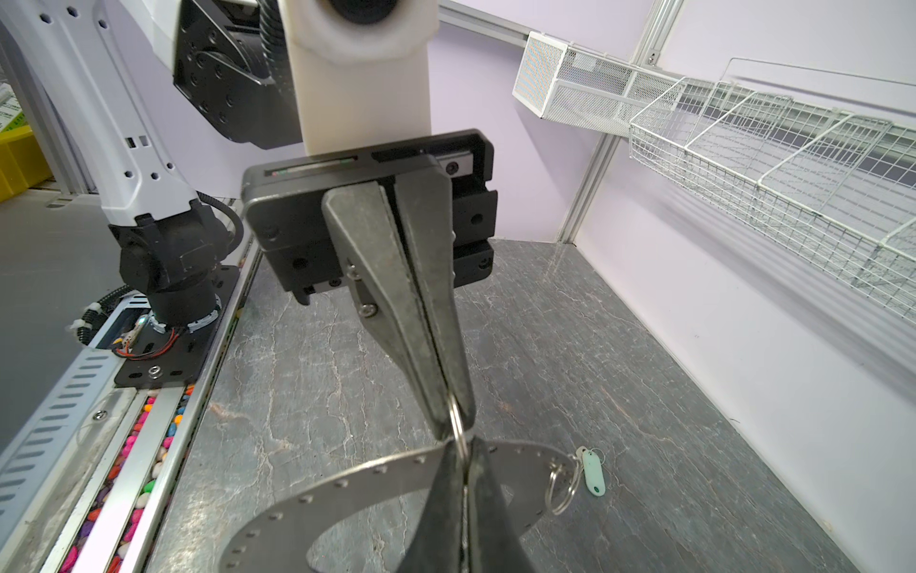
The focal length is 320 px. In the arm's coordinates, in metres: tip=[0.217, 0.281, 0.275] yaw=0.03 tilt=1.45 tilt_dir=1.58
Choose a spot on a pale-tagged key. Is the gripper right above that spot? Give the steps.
Pale-tagged key: pixel (591, 474)
Where the gripper would land: (462, 462)
Gap right in the picture ≈ 0.216 m
Gap up in the picture ≈ 0.148 m, after correcting for the viewing angle (in raw pixels, the point is below the landing spot)
Picture right, in the arm's axes = (cos(yaw), sin(yaw)) = (cos(0.03), sin(0.03)) = (1.000, 0.030)
Picture up, in the arm's axes = (-sin(yaw), cos(yaw)) = (-0.030, 1.000)
Move = gap right × picture right + gap up × picture up = 0.216 × (1.000, 0.030) + 0.148 × (-0.030, 1.000) = (0.212, 0.154) m
Goal = tip + move = (0.217, 0.281) + (0.212, 0.154) = (0.429, 0.435) m
Distance to move = √(0.212² + 0.154²) = 0.262 m
Lined up (within 0.02 m)? 0.262 ≥ 0.02, so no
